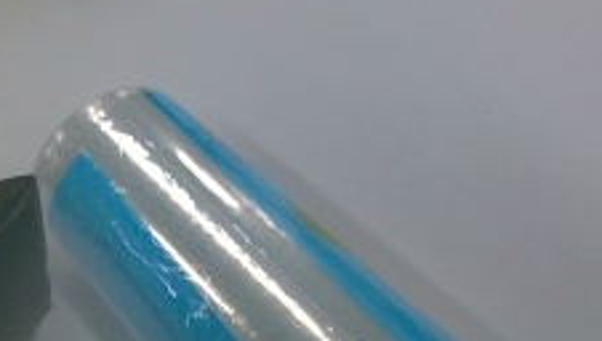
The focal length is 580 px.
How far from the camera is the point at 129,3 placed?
28.8 centimetres

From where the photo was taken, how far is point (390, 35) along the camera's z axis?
273 millimetres

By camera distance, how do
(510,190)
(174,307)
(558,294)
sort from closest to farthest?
1. (174,307)
2. (558,294)
3. (510,190)

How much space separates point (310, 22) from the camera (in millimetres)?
278

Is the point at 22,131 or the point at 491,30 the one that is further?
the point at 491,30

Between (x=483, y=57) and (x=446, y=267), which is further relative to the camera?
(x=483, y=57)

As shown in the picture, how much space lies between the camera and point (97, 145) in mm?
158

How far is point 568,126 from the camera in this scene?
23.8 centimetres

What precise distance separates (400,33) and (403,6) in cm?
2.0

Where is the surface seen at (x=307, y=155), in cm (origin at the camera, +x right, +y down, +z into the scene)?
(0.2, -0.6, 22.8)

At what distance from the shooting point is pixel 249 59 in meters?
0.263

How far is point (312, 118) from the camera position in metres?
0.240

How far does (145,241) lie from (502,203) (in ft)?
0.434

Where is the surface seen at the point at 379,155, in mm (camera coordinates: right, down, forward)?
(30, -6, 229)

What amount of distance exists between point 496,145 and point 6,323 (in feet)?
0.651

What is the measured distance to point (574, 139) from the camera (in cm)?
23.4

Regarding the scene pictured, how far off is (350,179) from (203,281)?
9.6cm
